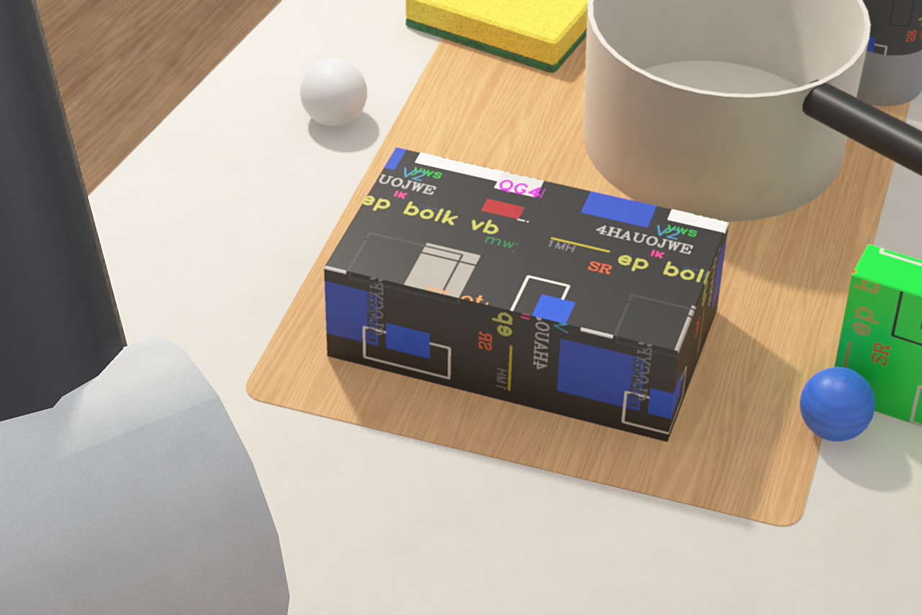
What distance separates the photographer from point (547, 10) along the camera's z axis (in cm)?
136.8

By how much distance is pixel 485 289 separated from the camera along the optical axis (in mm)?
1099

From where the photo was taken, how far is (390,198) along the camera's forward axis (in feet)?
3.788

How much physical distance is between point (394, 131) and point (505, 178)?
0.531ft

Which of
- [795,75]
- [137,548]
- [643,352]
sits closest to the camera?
[137,548]

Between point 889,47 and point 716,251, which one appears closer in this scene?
point 716,251

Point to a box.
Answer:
[526,292]

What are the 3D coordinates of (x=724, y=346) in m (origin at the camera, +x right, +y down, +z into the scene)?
(0.149, 0.022, 1.168)

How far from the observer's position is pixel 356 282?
3.643 ft

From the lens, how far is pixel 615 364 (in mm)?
1086

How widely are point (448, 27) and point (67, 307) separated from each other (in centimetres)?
82.9

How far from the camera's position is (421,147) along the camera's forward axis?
1.299 meters

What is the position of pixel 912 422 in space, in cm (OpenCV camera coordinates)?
(24.5, 6.2, 112.3)

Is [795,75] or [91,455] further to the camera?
[795,75]

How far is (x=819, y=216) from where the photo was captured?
4.119 ft

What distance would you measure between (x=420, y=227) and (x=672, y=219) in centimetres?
14.0

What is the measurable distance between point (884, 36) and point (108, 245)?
0.501 metres

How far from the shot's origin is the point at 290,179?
1274 mm
